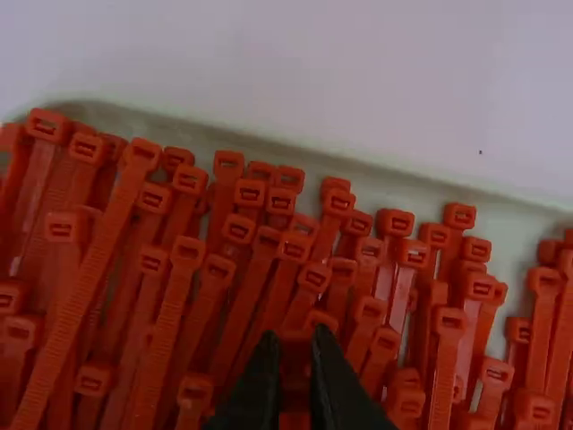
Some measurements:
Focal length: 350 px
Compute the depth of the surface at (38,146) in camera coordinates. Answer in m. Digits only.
0.102
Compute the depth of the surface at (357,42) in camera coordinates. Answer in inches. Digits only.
5.1
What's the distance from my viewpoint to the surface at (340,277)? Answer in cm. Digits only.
10.9
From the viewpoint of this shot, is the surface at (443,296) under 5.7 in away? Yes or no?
yes
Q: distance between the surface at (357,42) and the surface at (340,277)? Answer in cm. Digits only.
8.6
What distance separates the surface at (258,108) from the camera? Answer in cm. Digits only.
12.2
